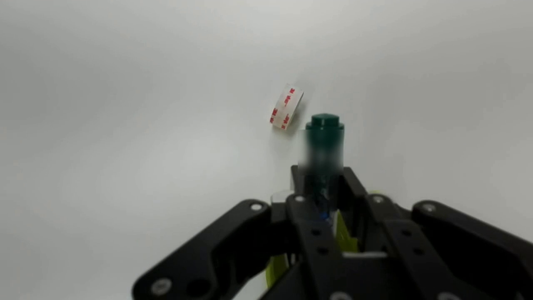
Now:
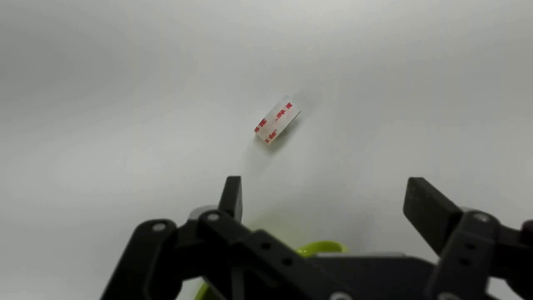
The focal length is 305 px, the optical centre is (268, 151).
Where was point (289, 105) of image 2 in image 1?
[292, 90]
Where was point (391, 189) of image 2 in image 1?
[404, 137]
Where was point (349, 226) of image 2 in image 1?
[376, 179]
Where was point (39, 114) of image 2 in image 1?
[94, 160]
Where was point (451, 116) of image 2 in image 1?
[438, 58]
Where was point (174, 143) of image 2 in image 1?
[207, 152]
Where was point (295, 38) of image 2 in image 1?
[281, 34]
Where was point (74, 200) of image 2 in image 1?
[141, 222]
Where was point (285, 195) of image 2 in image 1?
hidden
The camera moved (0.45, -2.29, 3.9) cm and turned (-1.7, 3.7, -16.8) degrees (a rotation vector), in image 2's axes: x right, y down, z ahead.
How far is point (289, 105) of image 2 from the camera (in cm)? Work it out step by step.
Match in image 1: (292, 90)
Lens distortion: small
Without the rotation = (292, 90) rotated by (1.7, -3.7, 16.8) degrees = (291, 88)
Disparity in y = 88 − 105 = -17 px
Pixels from centre = 88 − 151 = -63 px
Depth = (focal length × move down − pixels from centre × move ahead) / disparity = (305 × (-2.29) − (-63) × 3.9) / (-17) = (-698.45 − (-245.7)) / (-17) = -452.75 / (-17) = 26.6 cm
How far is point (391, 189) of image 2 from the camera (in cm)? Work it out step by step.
Match in image 1: (404, 137)
Lens distortion: small
Without the rotation = (404, 137) rotated by (1.7, -3.7, 16.8) degrees = (381, 165)
Disparity in y = 165 − 189 = -24 px
Pixels from centre = 165 − 151 = 14 px
Depth = (focal length × move down − pixels from centre × move ahead) / disparity = (305 × (-2.29) − 14 × 3.9) / (-24) = (-698.45 − 54.6) / (-24) = -753.05 / (-24) = 31.4 cm
